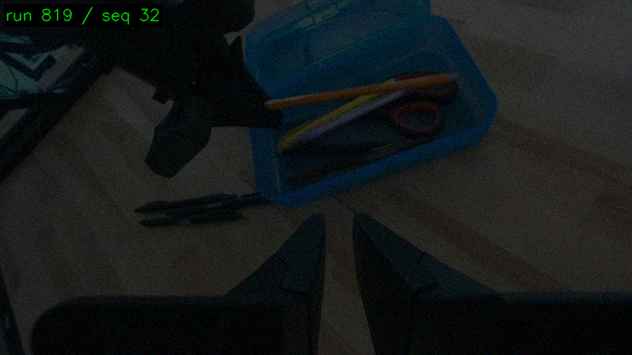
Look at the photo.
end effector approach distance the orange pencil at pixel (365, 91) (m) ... 0.21
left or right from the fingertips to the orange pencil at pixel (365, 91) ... right
